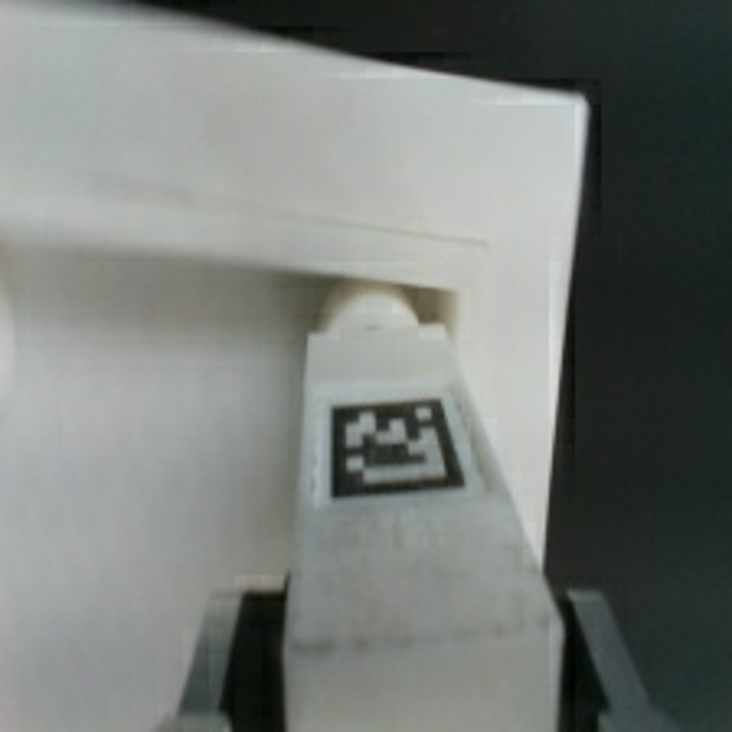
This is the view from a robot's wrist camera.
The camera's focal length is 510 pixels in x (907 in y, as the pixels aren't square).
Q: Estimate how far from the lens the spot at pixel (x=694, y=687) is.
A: 0.173 m.
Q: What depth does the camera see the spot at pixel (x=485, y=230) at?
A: 0.121 m.
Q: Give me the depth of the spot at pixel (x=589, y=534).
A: 0.164 m.
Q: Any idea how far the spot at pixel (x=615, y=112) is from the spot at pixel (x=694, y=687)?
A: 0.112 m.
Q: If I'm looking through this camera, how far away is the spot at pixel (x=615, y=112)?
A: 0.146 m.
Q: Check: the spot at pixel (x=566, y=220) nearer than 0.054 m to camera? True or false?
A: False.
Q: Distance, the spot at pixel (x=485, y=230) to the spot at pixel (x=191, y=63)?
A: 0.069 m.
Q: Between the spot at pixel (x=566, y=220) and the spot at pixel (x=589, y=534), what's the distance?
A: 0.069 m.
